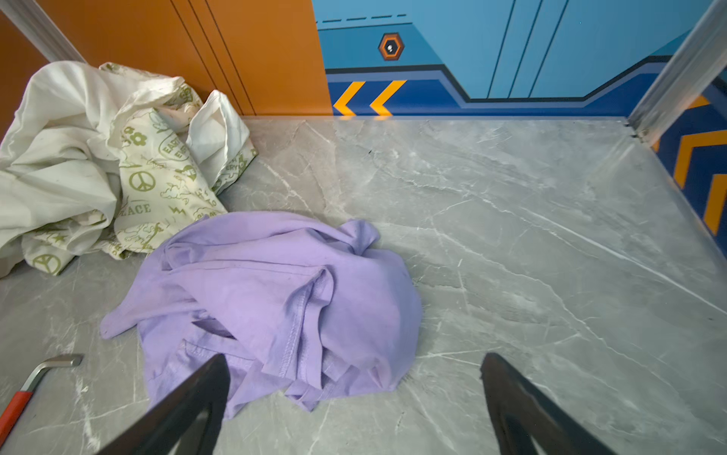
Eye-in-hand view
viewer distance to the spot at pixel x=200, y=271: 12.0 inches.
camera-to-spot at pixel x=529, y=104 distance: 19.5 inches.
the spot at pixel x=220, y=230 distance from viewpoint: 13.8 inches.
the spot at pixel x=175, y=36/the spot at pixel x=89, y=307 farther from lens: The spot at pixel x=175, y=36.
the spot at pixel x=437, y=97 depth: 20.4 inches.
